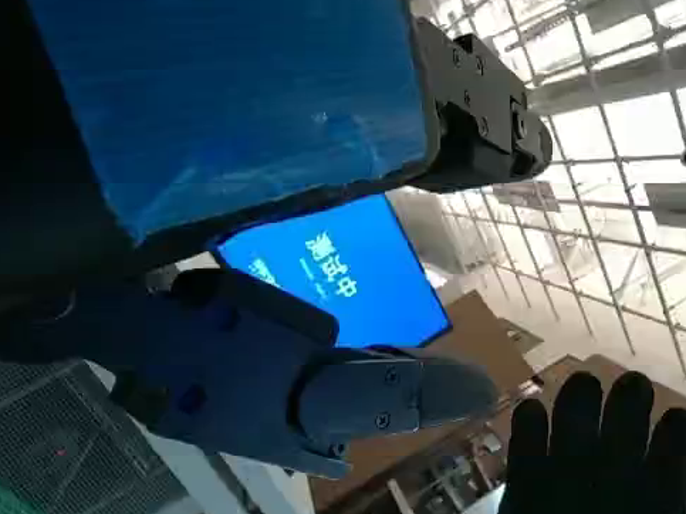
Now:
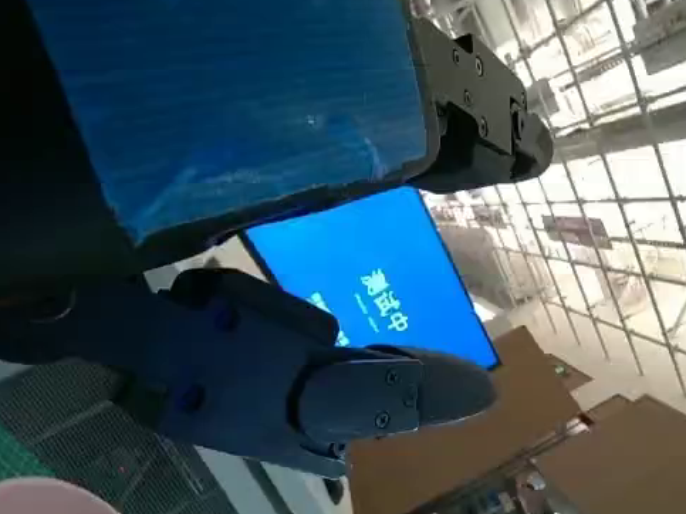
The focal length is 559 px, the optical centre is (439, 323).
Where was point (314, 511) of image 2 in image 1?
[270, 489]
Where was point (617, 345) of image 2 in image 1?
[566, 307]
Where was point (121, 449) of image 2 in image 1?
[56, 432]
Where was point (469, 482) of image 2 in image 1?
[426, 447]
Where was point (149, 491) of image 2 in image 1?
[91, 475]
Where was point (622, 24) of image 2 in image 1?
out of view
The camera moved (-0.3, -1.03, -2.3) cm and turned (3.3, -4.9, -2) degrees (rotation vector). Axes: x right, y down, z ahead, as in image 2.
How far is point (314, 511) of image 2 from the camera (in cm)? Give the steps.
In image 1: (270, 489)
Lens distortion: small
With the camera's turn undone = (270, 489) rotated by (-3.3, 4.9, 2) degrees = (312, 515)
Disparity in y = 515 - 511 = 4 px, too small to triangulate
Depth ≈ 105.2 cm
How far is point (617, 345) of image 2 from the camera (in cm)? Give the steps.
In image 1: (566, 307)
Lens distortion: small
With the camera's turn undone = (566, 307) rotated by (-3.3, 4.9, 2) degrees = (617, 345)
Disparity in x = 617 - 617 = 0 px, too small to triangulate
Depth ≈ 470.3 cm
